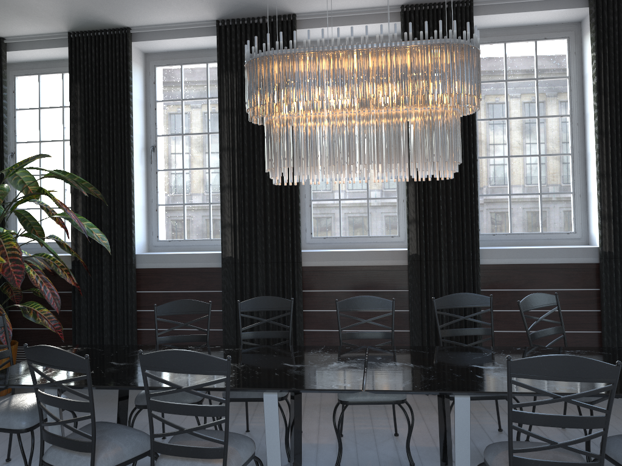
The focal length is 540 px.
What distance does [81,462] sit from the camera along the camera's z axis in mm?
2394

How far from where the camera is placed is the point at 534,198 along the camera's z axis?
4.84m

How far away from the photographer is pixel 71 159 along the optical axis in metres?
5.02

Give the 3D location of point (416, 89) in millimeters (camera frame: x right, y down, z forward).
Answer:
(526, -605, 2669)

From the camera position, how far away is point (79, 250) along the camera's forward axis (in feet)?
16.4

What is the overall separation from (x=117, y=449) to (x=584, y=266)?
374cm

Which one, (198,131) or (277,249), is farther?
(198,131)

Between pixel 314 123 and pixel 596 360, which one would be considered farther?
pixel 314 123

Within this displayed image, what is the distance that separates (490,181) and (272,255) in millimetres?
2088

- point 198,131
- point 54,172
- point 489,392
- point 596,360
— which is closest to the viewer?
point 596,360

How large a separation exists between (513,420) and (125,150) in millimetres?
4059

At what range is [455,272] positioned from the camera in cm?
453

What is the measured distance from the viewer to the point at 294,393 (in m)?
3.24

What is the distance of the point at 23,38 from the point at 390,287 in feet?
13.6

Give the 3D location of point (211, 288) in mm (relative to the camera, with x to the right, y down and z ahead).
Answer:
(-902, 701, 4888)

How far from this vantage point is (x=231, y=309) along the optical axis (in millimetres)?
4800

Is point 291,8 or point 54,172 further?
point 291,8

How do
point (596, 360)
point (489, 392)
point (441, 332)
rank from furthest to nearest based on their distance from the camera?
1. point (441, 332)
2. point (489, 392)
3. point (596, 360)

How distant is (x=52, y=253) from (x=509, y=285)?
380 cm

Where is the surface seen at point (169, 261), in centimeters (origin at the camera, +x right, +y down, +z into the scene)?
(-130, 46, 495)

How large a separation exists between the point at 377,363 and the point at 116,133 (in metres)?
3.35

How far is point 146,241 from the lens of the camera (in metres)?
5.32

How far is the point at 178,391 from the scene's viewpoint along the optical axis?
88.5 inches
